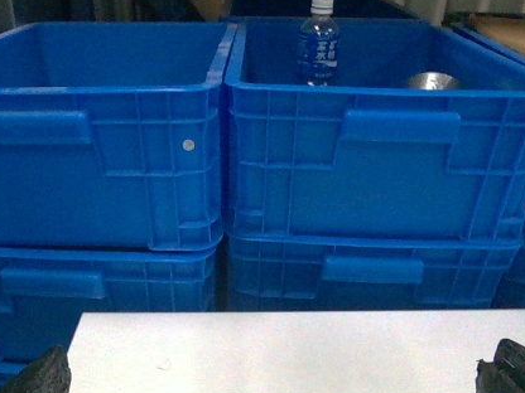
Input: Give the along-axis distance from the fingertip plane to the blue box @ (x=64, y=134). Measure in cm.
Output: Approximately 33.5 cm.
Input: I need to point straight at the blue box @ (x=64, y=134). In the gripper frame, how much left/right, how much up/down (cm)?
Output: Left: 14.8 cm, down: 7.1 cm.
